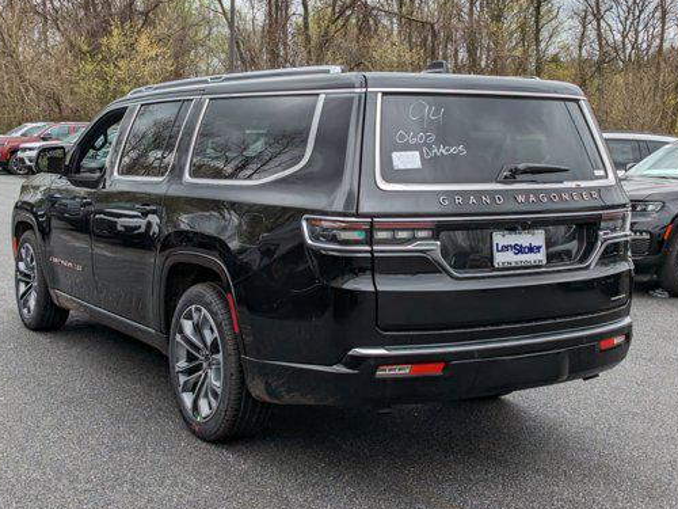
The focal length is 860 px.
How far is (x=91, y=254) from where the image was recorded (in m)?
5.62

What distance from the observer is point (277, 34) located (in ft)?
134

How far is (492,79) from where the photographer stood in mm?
4154

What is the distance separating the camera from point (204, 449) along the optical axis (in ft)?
14.3

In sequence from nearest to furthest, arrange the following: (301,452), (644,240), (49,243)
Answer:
(301,452), (49,243), (644,240)

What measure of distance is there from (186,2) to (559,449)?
4670cm

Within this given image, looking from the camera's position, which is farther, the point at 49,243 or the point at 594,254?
the point at 49,243

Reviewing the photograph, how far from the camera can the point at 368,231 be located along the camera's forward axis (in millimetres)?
3598

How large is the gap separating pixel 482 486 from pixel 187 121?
8.32 ft

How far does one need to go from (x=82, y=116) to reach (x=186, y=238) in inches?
1551

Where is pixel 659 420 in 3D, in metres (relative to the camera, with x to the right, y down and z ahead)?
(1.82, 0.94, 5.01)

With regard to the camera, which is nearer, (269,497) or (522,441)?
(269,497)

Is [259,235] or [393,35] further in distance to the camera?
[393,35]

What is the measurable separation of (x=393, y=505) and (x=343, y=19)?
38.9 metres

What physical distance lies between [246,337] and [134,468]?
0.81 meters

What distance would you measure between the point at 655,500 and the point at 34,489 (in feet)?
8.97

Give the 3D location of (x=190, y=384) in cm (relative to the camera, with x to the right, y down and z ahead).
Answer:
(-79, 69, 459)

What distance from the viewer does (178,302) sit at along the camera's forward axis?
479cm

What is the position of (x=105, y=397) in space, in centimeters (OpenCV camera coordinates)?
(-141, 86, 519)

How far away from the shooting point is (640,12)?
120ft

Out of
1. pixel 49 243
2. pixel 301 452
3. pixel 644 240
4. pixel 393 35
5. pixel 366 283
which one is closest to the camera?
pixel 366 283

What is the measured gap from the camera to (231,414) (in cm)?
426

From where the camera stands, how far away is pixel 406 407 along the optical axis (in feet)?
16.8
